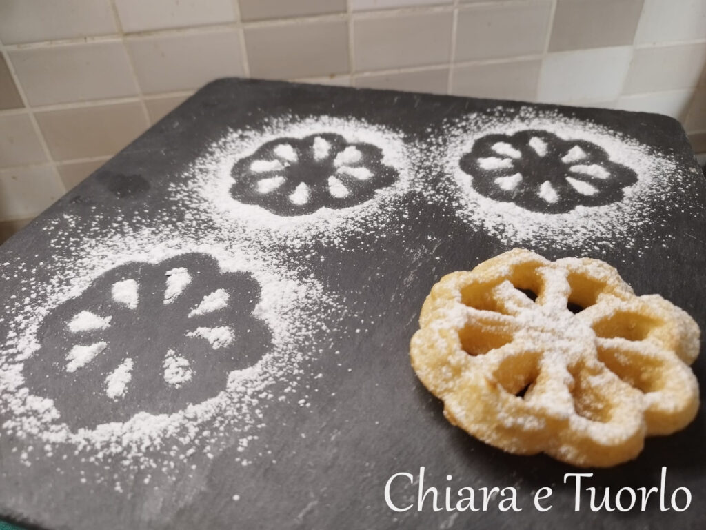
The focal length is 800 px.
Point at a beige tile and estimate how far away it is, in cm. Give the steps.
Position in the image: (74, 72)
Edges: (16, 72), (131, 72)
Apparent size = 131 - 16 = 115 px
Actual size ≈ 9.5 cm
Distance from the camera = focal length · actual size / apparent size = 800 · 9.5 / 115 = 66.1 cm
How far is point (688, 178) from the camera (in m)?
0.51
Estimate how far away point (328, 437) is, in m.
0.37
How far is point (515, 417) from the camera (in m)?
0.35
